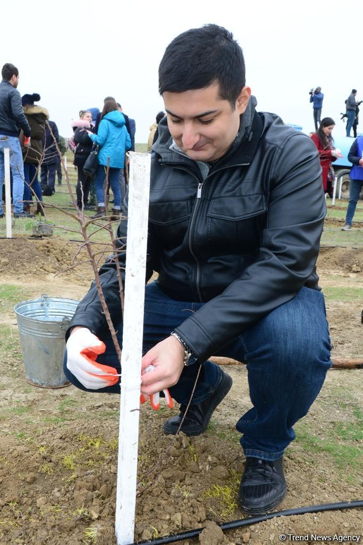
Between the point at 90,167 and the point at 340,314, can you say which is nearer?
the point at 340,314

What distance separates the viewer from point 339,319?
13.2 ft

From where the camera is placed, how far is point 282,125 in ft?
6.49

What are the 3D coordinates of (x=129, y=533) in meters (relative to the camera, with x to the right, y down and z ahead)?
(-0.16, 0.82, 1.53)

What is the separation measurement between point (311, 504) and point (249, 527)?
28 centimetres

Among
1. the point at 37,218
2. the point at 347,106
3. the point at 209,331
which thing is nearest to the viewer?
the point at 209,331

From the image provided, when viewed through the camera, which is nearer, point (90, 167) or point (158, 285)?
point (158, 285)

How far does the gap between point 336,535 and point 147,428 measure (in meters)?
0.97

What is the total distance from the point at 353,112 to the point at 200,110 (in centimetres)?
1667

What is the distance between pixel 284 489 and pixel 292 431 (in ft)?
0.74

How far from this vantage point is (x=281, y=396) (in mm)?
1683

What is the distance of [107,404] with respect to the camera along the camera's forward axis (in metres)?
2.52

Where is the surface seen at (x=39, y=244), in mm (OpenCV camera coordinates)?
(-1716, -336, 5859)

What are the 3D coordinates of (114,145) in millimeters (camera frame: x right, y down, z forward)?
(-1065, -2024, 7734)

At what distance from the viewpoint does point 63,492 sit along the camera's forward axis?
1.85 meters

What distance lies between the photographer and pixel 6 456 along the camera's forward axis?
6.70 feet

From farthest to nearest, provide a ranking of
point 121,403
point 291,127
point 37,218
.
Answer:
1. point 37,218
2. point 291,127
3. point 121,403

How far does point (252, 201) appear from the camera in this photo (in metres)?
1.87

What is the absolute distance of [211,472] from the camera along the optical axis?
197 cm

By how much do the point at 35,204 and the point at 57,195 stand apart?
14.4ft

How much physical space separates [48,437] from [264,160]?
1.52 metres

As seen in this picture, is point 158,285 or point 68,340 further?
point 158,285

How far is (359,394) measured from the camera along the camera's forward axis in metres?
2.71
